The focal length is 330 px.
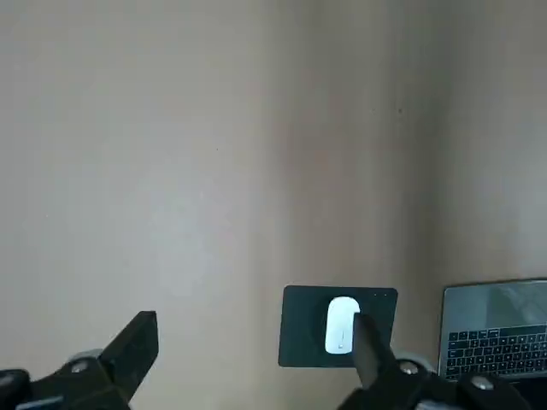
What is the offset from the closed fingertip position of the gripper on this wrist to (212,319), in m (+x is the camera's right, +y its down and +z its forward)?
(-0.101, 0.141, 0.423)

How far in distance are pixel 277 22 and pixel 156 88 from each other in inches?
8.08

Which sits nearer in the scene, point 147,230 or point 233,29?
point 233,29

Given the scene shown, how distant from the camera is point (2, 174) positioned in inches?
19.89

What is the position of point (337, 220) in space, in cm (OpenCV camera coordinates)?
(10.5, 1.9, 55.9)

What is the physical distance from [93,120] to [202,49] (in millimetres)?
196

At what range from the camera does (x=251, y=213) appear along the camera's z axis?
546mm

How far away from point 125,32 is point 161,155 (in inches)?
7.24

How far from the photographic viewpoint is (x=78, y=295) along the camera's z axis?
553 mm

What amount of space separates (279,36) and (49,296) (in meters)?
0.561

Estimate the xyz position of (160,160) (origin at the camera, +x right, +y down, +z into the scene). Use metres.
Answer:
(-0.180, -0.078, 0.518)

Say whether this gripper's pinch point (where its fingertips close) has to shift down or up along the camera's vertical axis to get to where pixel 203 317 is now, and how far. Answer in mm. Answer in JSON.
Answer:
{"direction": "down", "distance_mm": 137}

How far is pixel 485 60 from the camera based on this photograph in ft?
1.718

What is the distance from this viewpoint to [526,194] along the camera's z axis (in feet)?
1.887

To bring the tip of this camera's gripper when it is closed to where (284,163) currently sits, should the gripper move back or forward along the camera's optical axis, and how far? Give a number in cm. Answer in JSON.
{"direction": "forward", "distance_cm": 37.8}

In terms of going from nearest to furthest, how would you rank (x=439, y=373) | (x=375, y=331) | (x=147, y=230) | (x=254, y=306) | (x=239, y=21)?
1. (x=375, y=331)
2. (x=239, y=21)
3. (x=147, y=230)
4. (x=254, y=306)
5. (x=439, y=373)

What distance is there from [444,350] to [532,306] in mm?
183

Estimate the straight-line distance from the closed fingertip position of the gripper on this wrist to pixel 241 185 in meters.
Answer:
0.393

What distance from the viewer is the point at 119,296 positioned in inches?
21.98

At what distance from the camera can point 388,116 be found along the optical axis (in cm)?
53.1

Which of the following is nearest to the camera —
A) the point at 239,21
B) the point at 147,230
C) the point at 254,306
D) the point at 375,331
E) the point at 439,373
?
the point at 375,331

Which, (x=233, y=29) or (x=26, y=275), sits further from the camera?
(x=26, y=275)

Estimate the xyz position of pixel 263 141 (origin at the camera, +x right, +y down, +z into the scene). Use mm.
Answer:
(-18, -108, 524)

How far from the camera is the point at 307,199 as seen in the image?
54.8cm

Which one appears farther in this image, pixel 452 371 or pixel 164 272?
pixel 452 371

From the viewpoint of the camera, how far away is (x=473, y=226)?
0.580m

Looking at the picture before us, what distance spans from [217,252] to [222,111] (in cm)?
22.8
